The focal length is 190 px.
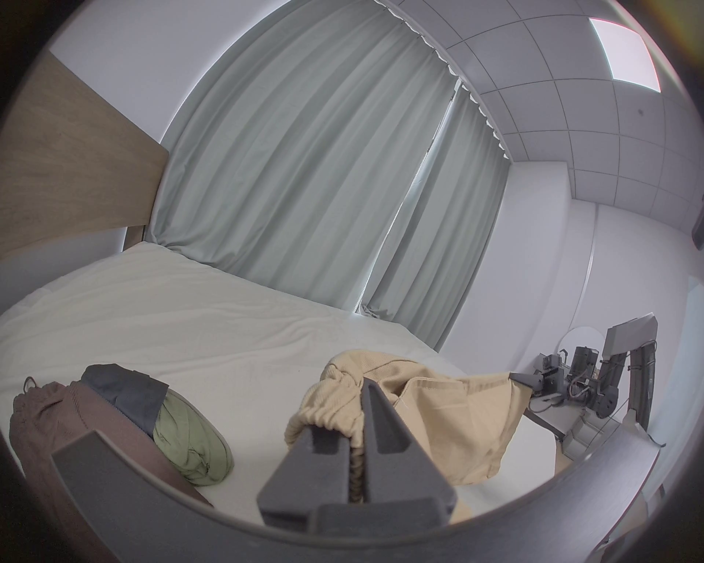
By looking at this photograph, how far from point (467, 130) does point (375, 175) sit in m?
1.262

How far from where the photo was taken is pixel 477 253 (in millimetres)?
1926

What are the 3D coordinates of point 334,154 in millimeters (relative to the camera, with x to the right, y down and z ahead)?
(-105, -760, 1002)

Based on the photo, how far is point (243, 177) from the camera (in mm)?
845

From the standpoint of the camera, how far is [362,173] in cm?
112.2

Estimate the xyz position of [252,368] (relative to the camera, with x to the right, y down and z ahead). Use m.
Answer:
(-0.246, 0.213, 0.412)

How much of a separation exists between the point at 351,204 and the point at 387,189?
30.5 centimetres

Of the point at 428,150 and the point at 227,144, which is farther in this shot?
the point at 428,150

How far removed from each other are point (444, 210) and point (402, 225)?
47.5 cm

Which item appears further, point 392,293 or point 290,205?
point 392,293

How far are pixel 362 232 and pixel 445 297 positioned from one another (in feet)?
3.857

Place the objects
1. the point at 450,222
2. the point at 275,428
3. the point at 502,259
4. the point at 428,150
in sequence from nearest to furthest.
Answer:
the point at 275,428
the point at 428,150
the point at 450,222
the point at 502,259

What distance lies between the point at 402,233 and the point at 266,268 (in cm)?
99.1

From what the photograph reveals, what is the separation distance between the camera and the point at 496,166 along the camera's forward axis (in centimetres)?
171.0

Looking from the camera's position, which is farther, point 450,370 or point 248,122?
point 450,370

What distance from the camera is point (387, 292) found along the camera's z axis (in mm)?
1488

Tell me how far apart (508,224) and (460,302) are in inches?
44.17

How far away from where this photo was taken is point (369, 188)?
117.8 cm

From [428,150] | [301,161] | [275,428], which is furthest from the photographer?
[428,150]

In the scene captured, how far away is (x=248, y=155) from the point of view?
2.663 ft

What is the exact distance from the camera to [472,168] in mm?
1529

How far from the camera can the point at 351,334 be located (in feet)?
3.138

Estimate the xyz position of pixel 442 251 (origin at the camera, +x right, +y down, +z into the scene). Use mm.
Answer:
(843, -283, 1660)
